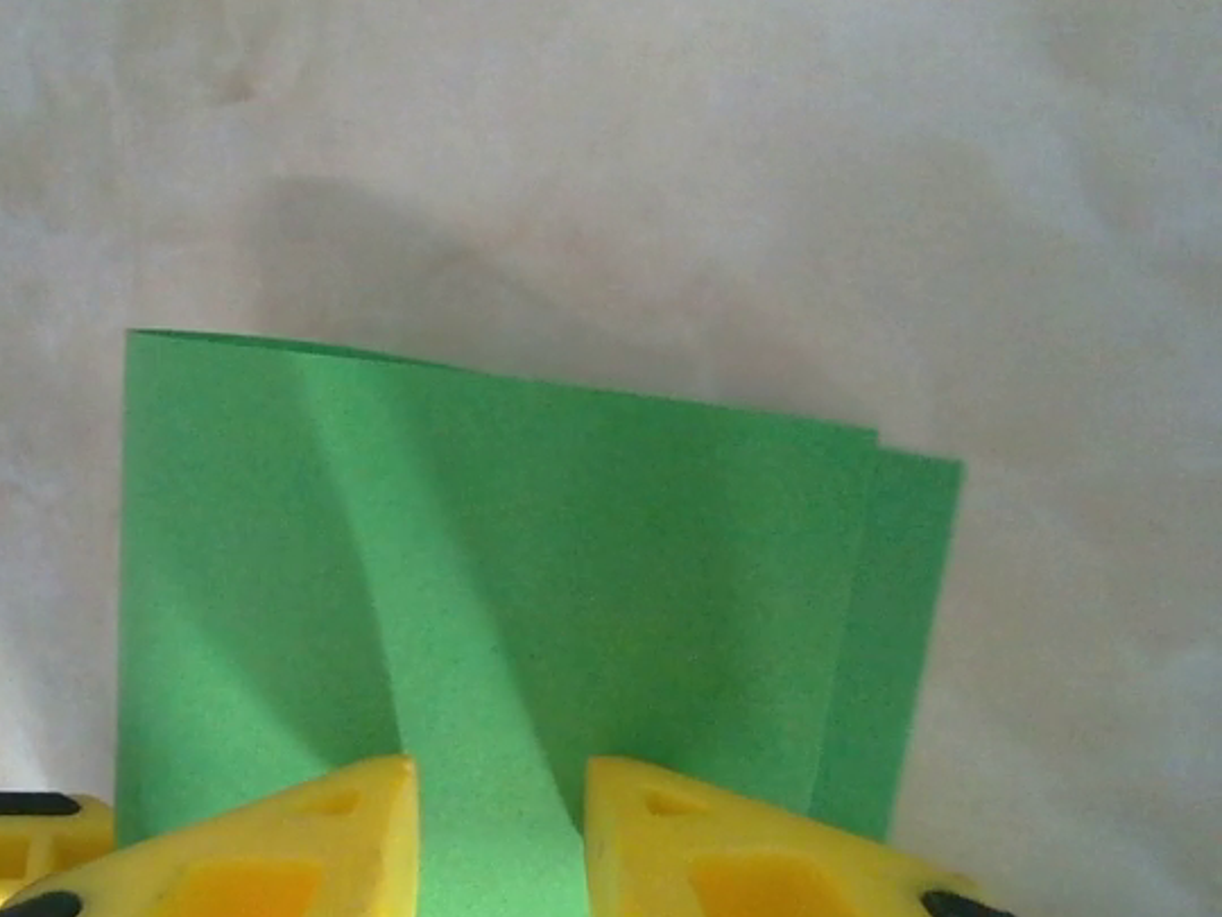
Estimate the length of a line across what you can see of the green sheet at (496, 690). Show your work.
Physical size ≈ 8.3 cm
Opposite edges: (122, 634), (898, 752)
Size in the image = √((898 - 122)² + (752 - 634)²) = 785 px
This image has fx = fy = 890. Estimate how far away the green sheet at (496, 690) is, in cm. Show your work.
Distance from the camera = focal length × physical size / size in the image = 890 × 8.3 / 785 = 9.4 cm
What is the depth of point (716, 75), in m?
0.082
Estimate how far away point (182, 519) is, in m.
0.096
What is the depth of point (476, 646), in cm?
9.2
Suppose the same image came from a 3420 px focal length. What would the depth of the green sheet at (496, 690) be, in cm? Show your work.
Distance from the camera = focal length × physical size / size in the image = 3420 × 8.3 / 785 = 36.2 cm
